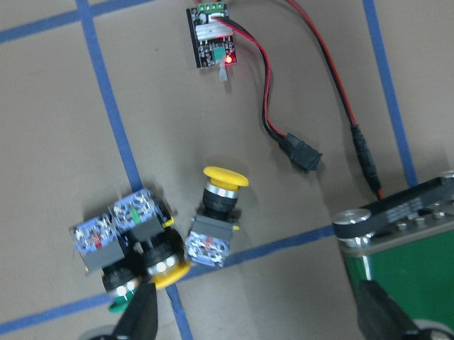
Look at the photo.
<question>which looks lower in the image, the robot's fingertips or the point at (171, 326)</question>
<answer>the point at (171, 326)</answer>
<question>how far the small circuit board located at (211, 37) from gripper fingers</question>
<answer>20.6 centimeters</answer>
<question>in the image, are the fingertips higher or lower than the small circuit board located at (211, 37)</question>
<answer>lower</answer>
